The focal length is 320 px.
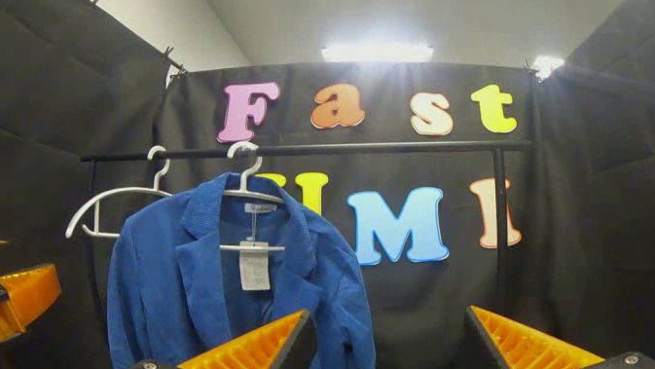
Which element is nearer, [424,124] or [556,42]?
[424,124]

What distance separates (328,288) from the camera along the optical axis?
0.526m

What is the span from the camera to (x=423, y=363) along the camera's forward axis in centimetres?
92.5

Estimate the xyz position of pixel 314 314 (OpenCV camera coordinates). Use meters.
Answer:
(-0.032, 0.260, 0.510)

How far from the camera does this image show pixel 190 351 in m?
0.391

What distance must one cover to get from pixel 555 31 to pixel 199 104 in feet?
10.076

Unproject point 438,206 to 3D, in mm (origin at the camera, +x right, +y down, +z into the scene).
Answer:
(401, 96, 1081)

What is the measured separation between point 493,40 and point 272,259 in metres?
3.056

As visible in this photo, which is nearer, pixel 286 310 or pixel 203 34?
pixel 286 310

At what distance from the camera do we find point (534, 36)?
7.168ft

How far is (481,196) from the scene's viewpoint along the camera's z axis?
1.052 metres

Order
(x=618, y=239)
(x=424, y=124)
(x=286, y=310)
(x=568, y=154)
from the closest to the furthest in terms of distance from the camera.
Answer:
(x=286, y=310) → (x=618, y=239) → (x=568, y=154) → (x=424, y=124)

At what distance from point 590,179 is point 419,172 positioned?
0.632 m

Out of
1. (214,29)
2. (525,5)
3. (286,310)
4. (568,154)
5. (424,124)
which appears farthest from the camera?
(214,29)

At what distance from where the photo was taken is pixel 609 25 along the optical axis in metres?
0.541

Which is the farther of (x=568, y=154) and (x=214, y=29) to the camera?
(x=214, y=29)

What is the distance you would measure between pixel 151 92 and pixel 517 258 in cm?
182.4

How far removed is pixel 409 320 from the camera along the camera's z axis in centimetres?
98.2

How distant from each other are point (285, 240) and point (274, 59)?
3121mm

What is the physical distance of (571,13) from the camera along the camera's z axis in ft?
5.619

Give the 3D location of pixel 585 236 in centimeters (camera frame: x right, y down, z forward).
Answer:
(81.7, 20.7, 74.1)

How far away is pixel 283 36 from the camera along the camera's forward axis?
2710 mm

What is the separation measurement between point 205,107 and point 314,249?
1.153 meters
